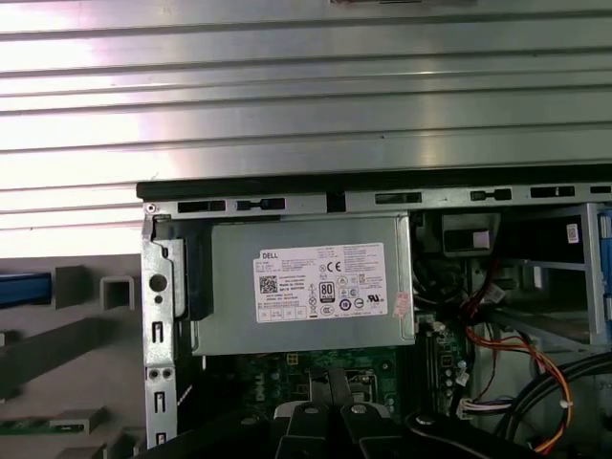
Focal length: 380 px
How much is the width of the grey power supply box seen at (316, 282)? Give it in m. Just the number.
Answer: 0.076
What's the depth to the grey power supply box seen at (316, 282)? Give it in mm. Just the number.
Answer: 222
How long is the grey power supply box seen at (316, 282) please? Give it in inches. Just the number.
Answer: 4.6
